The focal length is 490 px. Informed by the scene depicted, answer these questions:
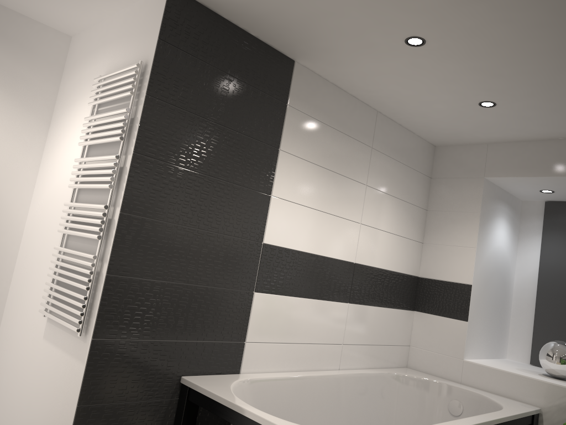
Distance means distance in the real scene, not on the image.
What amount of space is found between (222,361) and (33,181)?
1629 mm

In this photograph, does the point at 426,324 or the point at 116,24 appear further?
the point at 426,324

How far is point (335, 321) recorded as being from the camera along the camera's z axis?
3.29m

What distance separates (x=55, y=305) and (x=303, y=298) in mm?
1407

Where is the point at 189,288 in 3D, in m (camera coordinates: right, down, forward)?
(-0.47, 0.46, 2.47)

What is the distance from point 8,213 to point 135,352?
1350 mm

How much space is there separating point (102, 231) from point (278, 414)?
1.45 meters

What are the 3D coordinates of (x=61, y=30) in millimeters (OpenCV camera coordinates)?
(-1420, -1061, 3142)

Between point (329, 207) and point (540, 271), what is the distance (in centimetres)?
219

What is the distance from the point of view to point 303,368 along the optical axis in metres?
3.08

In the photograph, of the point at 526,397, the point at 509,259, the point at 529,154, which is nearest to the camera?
the point at 526,397

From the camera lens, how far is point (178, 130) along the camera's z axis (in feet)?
7.90

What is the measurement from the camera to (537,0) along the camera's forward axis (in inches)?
79.0

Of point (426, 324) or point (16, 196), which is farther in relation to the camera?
point (426, 324)

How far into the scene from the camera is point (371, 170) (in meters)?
3.55

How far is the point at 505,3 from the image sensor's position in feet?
6.76

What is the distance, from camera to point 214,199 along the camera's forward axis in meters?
2.57

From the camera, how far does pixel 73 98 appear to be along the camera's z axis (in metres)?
2.94

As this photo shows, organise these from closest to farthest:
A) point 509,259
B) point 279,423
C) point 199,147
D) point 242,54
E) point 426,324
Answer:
1. point 279,423
2. point 199,147
3. point 242,54
4. point 426,324
5. point 509,259

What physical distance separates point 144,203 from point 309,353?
151 cm

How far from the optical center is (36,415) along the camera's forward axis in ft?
7.65

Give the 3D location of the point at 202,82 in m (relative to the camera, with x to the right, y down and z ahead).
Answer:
(-0.41, -0.58, 2.50)
